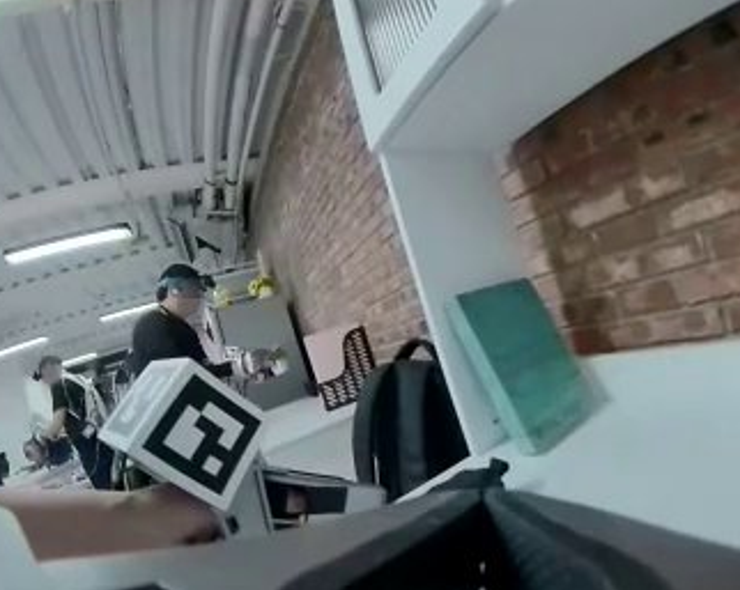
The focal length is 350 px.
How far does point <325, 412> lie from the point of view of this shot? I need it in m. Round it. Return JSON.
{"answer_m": 1.5}
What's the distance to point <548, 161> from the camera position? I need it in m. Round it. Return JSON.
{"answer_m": 0.6}
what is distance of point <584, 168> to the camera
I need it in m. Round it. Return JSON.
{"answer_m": 0.5}
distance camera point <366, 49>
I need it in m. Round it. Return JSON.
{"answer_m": 0.5}
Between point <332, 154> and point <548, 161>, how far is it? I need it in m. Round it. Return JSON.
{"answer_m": 1.1}
